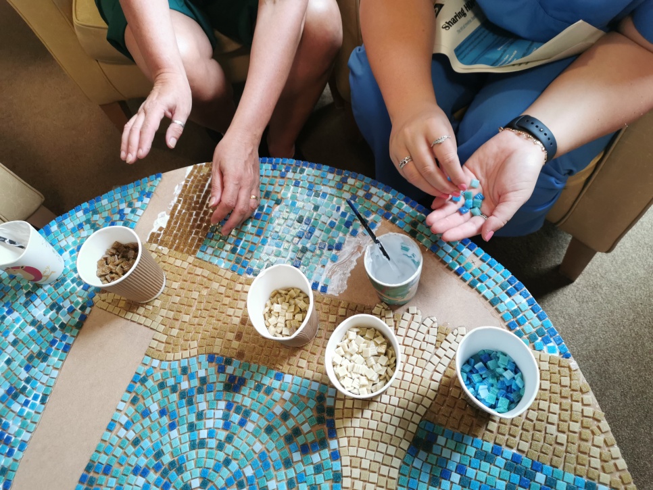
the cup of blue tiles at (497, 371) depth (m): 0.566
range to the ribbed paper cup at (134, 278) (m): 0.636
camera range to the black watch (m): 0.659
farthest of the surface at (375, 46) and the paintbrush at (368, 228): surface at (375, 46)
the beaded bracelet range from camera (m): 0.664
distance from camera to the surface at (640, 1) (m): 0.630
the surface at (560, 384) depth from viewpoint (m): 0.576
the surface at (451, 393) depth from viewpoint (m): 0.589
